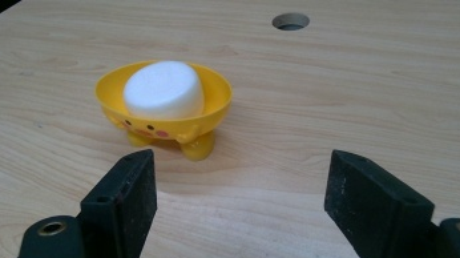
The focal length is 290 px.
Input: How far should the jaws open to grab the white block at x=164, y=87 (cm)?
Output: 6.3 centimeters
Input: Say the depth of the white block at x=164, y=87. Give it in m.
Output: 0.229 meters
